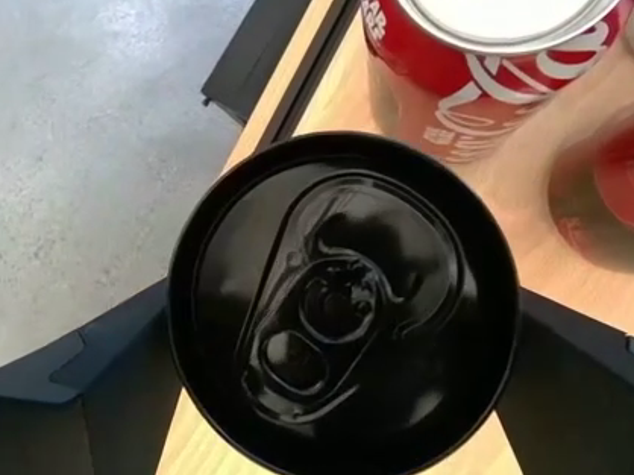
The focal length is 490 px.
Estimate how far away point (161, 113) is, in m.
1.177
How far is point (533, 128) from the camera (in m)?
0.208
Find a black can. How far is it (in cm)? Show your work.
Pixel: (346, 305)
Opposite edges: (170, 305), (517, 305)
Size in the image = 517 - 170 = 347 px
Physical size ≈ 6.1 cm
Depth = focal length × physical size / size in the image = 490 × 6.1 / 347 = 8.6 cm
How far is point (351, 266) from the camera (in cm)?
9.0
